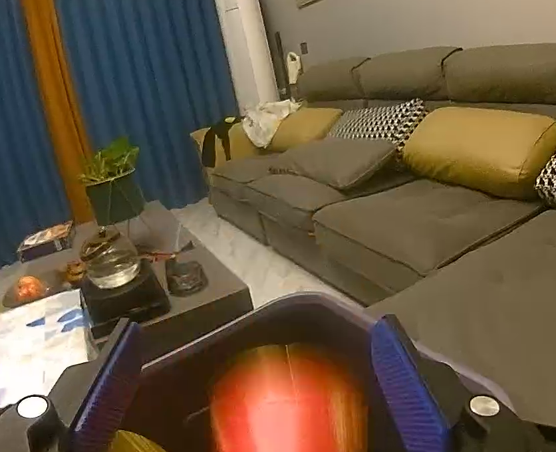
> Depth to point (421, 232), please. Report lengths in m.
1.132 m
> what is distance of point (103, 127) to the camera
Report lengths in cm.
294.2 cm
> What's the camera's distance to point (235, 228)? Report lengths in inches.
102.2 in
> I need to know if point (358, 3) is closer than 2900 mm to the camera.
yes
